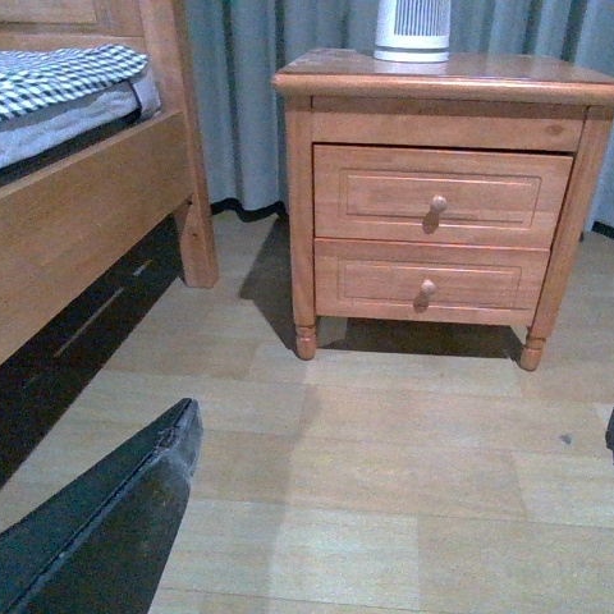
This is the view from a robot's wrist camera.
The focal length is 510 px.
If the picture were flipped upside down, would the knob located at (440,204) be below the white ribbed tower?
Answer:
no
Which of the white ribbed tower or the knob would a wiper moving upward from the image's bottom border reach sooner?
Answer:
the knob
If you were aiming the camera, would you swing it left or right to put the knob dead centre?
Answer:
right
